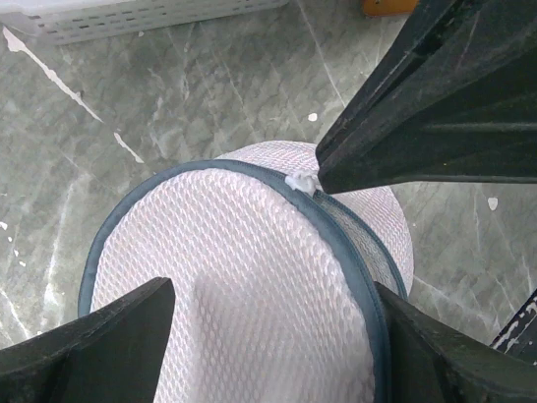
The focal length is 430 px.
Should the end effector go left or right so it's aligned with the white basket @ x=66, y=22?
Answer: From what I can see, left.
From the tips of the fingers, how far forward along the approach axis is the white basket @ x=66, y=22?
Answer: I'd say 19.3 centimeters.
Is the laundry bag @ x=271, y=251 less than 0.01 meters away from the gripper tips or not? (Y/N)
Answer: N
